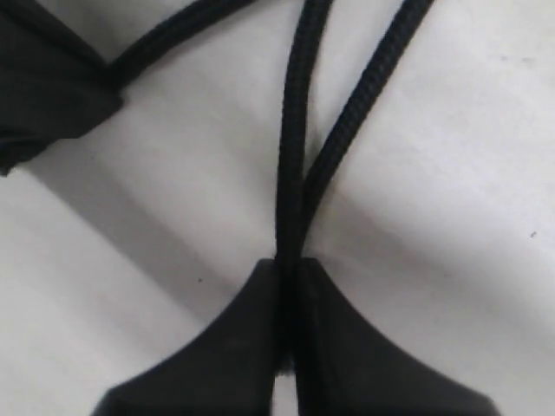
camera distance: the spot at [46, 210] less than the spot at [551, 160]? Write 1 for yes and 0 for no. 0
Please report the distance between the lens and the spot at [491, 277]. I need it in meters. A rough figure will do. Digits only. 0.13
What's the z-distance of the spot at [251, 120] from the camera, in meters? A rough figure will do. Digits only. 0.13
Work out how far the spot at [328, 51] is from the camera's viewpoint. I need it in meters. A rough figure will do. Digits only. 0.12
